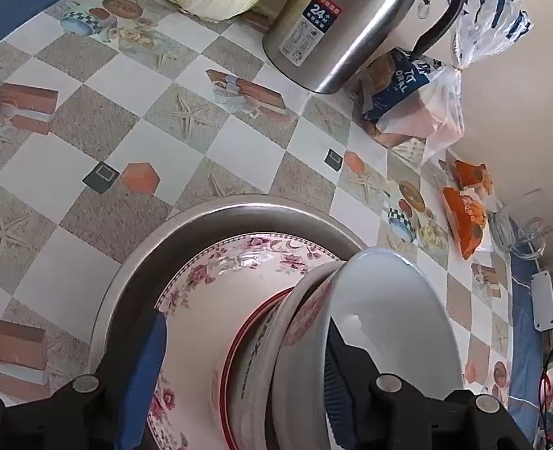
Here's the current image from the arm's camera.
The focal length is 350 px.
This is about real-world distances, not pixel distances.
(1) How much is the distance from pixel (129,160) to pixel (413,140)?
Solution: Approximately 34.6cm.
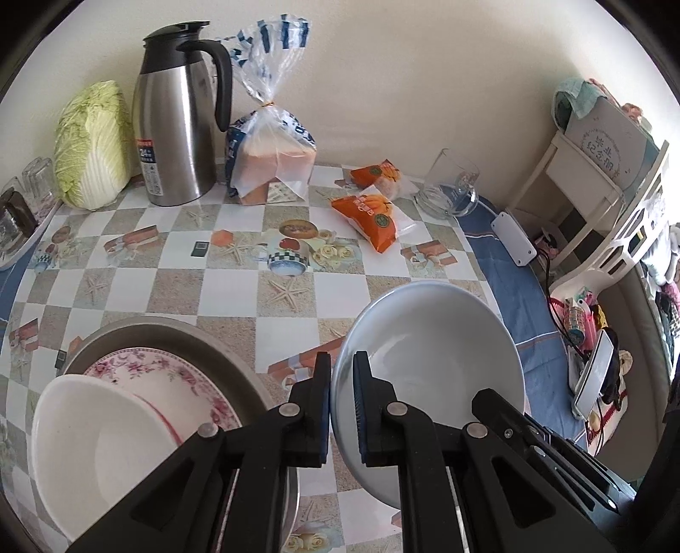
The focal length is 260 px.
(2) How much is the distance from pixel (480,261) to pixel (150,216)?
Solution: Approximately 54.9cm.
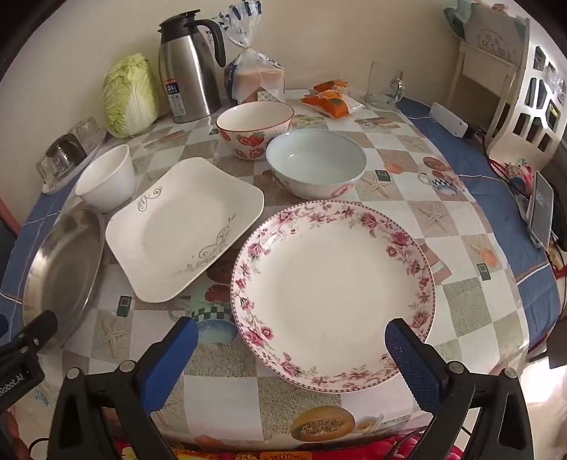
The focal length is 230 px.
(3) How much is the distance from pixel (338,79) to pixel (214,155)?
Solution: Approximately 44.2cm.
